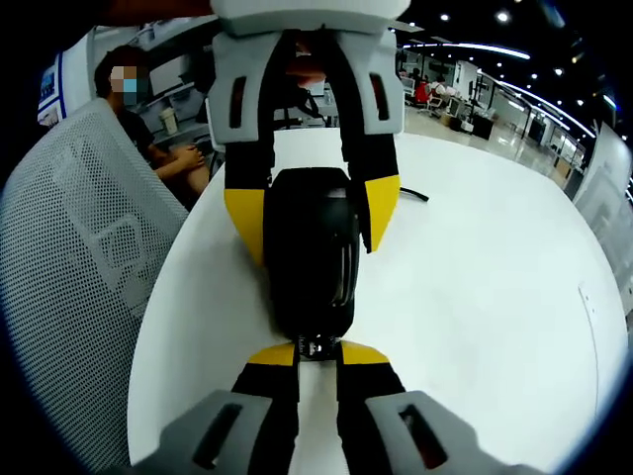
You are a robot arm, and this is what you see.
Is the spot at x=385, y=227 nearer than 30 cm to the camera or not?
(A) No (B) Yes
B
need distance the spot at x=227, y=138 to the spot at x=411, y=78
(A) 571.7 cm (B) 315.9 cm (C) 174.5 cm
A
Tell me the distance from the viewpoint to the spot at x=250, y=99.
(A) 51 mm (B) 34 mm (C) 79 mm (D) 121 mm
C
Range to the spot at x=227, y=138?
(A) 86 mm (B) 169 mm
A
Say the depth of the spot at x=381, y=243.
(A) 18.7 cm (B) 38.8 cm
A
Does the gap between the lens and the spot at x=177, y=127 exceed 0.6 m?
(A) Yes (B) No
A
